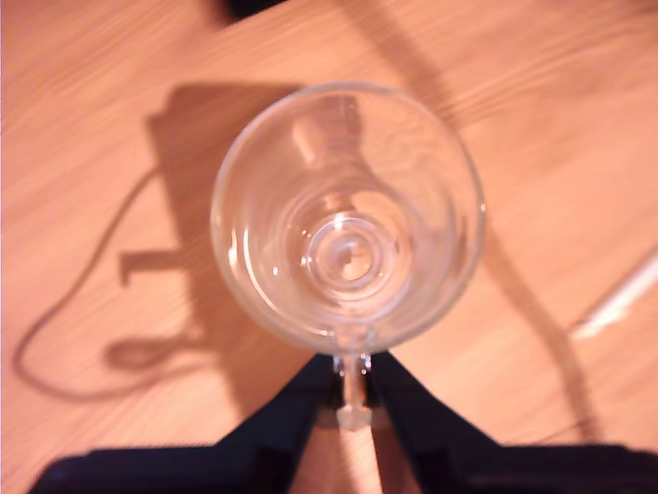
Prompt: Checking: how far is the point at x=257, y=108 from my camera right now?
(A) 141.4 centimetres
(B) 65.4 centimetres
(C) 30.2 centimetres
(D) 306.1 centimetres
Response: C

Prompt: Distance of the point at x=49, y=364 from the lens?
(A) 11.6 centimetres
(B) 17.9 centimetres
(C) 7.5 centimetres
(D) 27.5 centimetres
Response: D

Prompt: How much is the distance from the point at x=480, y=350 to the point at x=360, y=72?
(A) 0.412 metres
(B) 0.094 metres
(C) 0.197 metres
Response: C

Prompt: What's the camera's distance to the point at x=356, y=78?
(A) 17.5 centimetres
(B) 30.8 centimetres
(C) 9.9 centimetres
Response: B

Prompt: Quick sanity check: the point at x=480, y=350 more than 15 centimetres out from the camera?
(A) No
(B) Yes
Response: B

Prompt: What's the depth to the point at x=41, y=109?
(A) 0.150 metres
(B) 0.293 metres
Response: B

